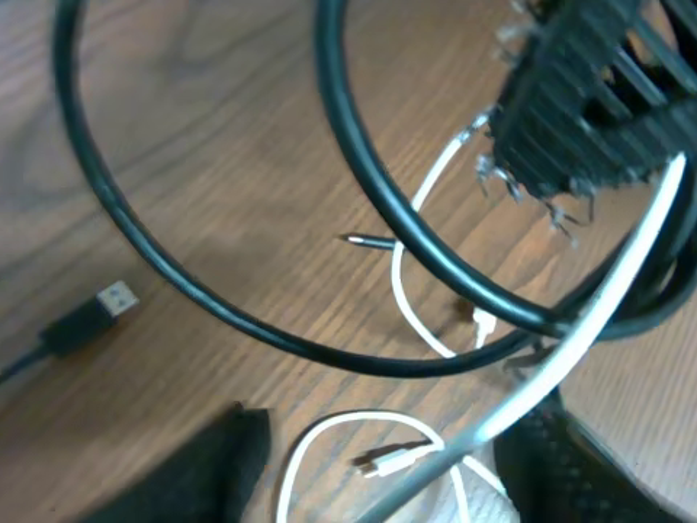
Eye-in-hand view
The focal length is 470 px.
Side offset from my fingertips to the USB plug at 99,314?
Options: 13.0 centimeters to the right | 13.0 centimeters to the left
13.0 centimeters to the left
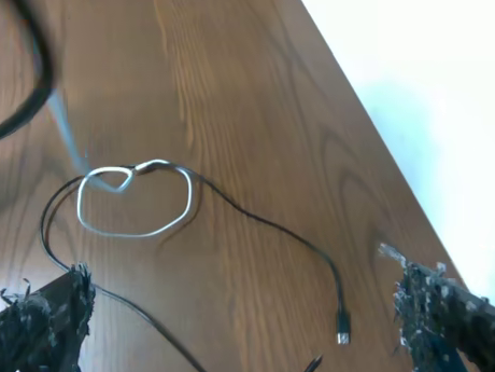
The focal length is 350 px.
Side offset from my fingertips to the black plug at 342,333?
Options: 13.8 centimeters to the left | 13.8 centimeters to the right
13.8 centimeters to the right
